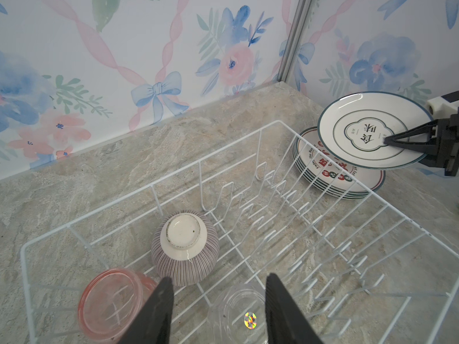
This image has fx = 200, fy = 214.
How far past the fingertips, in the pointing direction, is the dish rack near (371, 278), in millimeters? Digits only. 166
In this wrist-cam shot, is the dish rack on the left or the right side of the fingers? right
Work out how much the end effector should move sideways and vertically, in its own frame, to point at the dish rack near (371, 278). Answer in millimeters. right by 278 / down by 218
